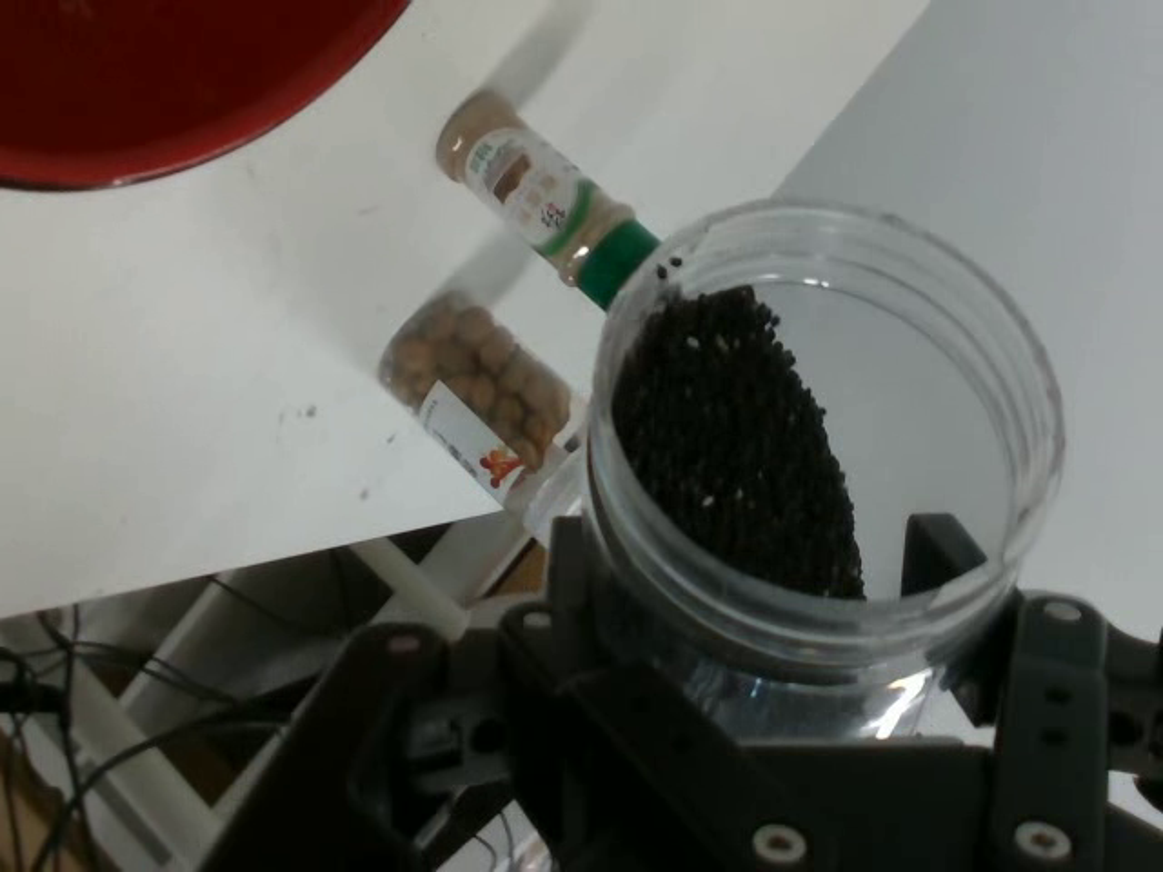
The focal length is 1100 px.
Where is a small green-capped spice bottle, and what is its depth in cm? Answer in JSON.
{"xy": [584, 231], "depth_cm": 40.3}
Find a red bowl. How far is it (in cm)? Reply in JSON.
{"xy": [122, 91], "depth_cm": 22.7}
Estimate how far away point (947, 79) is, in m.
0.926
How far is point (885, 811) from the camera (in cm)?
10.7
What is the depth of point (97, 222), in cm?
31.6
